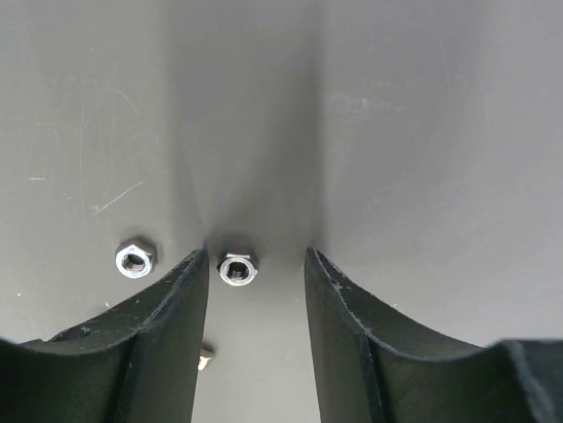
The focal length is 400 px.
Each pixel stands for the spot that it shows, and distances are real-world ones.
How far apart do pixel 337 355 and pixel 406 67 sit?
87mm

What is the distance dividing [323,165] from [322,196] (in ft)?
0.037

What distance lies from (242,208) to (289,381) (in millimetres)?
88

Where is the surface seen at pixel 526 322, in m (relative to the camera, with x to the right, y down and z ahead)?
(0.101, 0.046, 0.168)

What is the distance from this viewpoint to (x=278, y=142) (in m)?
0.131

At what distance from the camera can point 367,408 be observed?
6.2 centimetres

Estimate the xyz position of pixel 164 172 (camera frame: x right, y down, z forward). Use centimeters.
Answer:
(-4.0, -1.3, 13.5)

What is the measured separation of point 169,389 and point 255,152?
0.077 meters

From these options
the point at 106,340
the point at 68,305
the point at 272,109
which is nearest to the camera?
the point at 106,340

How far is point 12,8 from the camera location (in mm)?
111

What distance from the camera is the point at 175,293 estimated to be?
98 mm

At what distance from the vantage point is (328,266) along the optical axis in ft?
0.404

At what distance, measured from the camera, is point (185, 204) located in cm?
14.1

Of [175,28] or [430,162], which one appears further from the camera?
[430,162]

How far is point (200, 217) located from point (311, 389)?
98 millimetres

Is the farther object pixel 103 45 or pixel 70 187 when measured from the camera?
pixel 70 187

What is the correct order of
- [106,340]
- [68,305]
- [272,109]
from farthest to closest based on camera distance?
[68,305]
[272,109]
[106,340]

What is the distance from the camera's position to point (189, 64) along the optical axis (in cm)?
12.0

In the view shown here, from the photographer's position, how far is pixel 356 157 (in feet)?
0.441

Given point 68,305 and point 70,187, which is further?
point 68,305

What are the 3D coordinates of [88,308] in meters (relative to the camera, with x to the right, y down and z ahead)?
(-0.079, 0.040, 0.161)

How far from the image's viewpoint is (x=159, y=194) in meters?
0.139

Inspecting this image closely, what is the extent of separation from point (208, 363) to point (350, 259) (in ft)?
0.256
